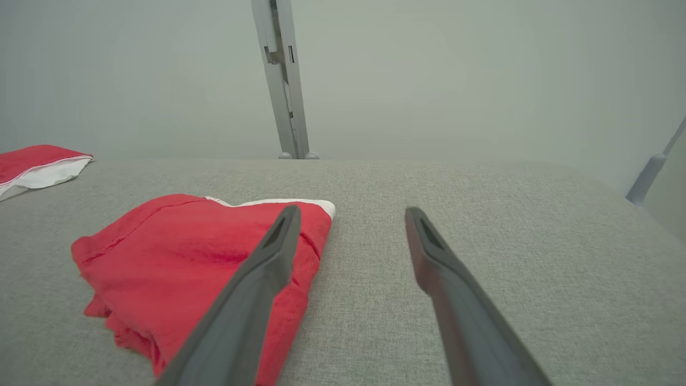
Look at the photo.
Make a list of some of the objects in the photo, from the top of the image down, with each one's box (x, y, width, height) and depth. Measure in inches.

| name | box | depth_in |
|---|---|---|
| grey metal post | [251, 0, 67, 159] | 22.4 |
| red cloth | [72, 195, 259, 190] | 6.8 |

